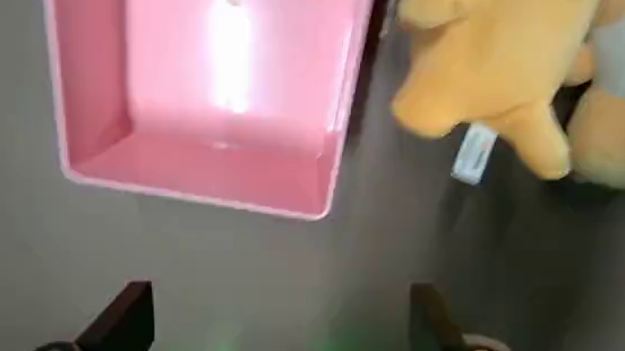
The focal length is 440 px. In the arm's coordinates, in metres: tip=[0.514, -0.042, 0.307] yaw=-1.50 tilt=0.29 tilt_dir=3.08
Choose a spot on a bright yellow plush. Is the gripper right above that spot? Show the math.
Bright yellow plush: pixel (498, 17)
Going straight down, the gripper lands at: (316, 73)
Error right in the picture ≈ 0.132 m
Error up in the picture ≈ 0.069 m
Picture right, in the arm's axes = (cos(yaw), sin(yaw)) = (cos(-1.50), sin(-1.50)) = (0.071, -0.997)
Picture up, in the arm's axes = (-sin(yaw), cos(yaw)) = (0.997, 0.071)
Move = error right * picture right + error up * picture up = 0.132 * (0.071, -0.997) + 0.069 * (0.997, 0.071) = (0.078, -0.127) m
New position = tip + move = (0.514, -0.042) + (0.078, -0.127) = (0.592, -0.169) m
Length of the move = sqrt(0.078^2 + (-0.127)^2) = 0.149 m
Lined up (within 0.02 m)? 0.149 >= 0.02, so no
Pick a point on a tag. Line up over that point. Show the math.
Tag: pixel (472, 157)
Going straight down, the gripper lands at: (316, 73)
Error right in the picture ≈ 0.126 m
Error up in the picture ≈ -0.036 m
Picture right, in the arm's axes = (cos(yaw), sin(yaw)) = (cos(-1.50), sin(-1.50)) = (0.071, -0.997)
Picture up, in the arm's axes = (-sin(yaw), cos(yaw)) = (0.997, 0.071)
Move = error right * picture right + error up * picture up = 0.126 * (0.071, -0.997) + (-0.036) * (0.997, 0.071) = (-0.027, -0.128) m
New position = tip + move = (0.514, -0.042) + (-0.027, -0.128) = (0.487, -0.170) m
Length of the move = sqrt((-0.027)^2 + (-0.128)^2) = 0.131 m
Lined up to begin with (within 0.02 m)? 0.131 >= 0.02, so no
